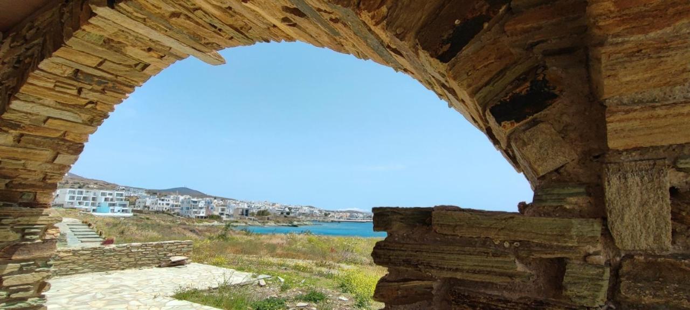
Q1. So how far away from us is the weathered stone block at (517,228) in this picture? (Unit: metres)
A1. about 1.222m

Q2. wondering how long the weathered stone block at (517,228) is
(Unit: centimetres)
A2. about 48.0cm

